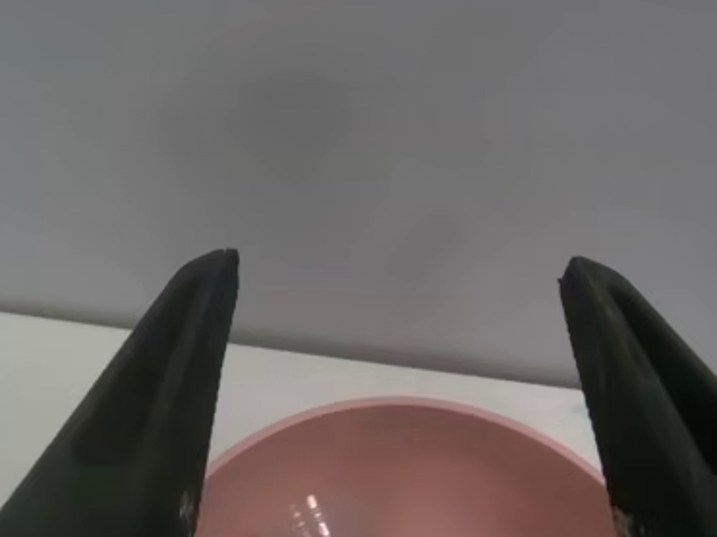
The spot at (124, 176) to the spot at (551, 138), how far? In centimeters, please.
14.2

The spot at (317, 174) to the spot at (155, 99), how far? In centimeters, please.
5.5

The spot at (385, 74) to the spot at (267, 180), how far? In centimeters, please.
5.6

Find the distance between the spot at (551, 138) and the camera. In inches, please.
7.5

